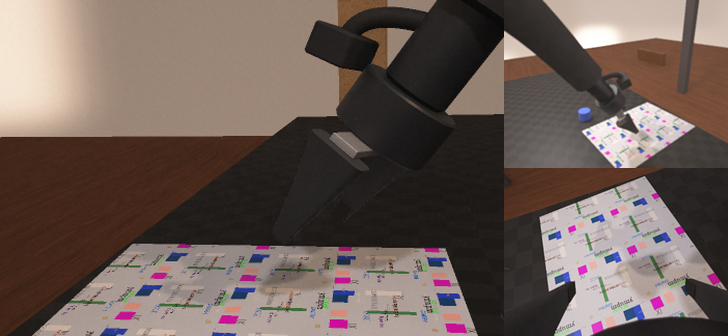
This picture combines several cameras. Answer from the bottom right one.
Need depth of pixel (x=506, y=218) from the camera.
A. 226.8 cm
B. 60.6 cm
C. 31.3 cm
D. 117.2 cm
D. 117.2 cm
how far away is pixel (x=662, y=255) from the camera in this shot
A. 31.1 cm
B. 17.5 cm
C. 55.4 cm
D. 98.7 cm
B. 17.5 cm
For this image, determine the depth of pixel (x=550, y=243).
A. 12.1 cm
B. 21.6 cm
B. 21.6 cm
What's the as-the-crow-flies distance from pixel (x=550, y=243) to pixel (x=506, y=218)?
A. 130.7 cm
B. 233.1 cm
A. 130.7 cm
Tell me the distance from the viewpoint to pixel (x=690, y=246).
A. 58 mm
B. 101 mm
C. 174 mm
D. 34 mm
C. 174 mm
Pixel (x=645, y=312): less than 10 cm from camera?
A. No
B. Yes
A. No
